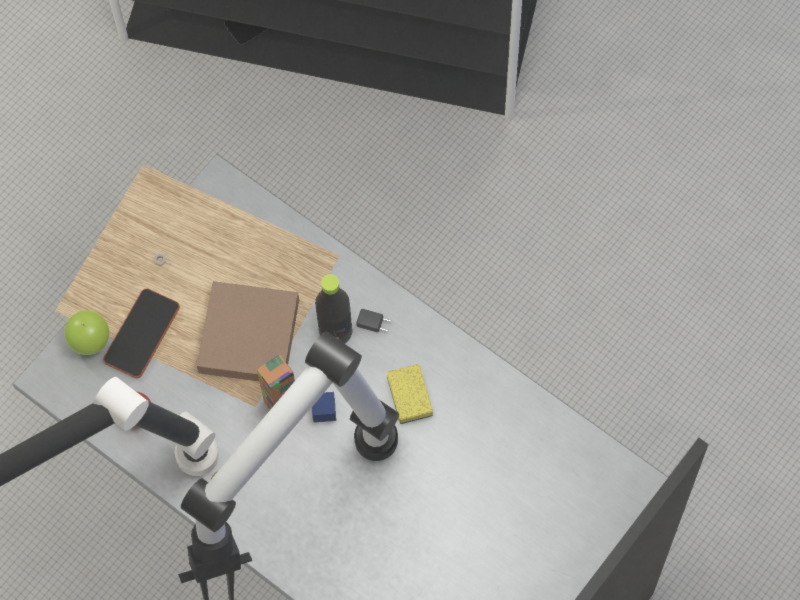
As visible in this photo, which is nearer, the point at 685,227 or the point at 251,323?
the point at 251,323

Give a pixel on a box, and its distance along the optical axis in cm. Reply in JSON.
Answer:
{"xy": [275, 380], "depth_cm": 379.0}

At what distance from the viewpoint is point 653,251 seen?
486.8 centimetres

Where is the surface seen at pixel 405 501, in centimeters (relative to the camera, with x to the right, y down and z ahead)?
(1.0, 35.0, 388.4)

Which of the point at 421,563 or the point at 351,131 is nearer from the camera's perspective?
the point at 421,563

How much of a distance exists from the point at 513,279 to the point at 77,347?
1.227 m

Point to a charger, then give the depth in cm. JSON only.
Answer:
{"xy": [371, 320], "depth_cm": 398.9}

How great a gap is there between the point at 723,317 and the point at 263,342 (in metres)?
1.270

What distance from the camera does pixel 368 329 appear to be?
399.6cm

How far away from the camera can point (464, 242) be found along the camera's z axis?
4883 mm

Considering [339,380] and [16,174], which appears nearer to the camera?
[339,380]

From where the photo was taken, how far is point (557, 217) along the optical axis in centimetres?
490.1

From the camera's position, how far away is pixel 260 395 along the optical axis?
3.959 meters

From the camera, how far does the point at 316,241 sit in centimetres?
406.7

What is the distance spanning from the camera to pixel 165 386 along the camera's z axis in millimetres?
3968

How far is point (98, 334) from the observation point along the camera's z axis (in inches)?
155.04

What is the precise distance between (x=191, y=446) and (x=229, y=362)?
0.717ft

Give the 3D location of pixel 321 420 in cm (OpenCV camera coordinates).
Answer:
(-13.8, 21.2, 393.1)

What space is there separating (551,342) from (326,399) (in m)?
0.995
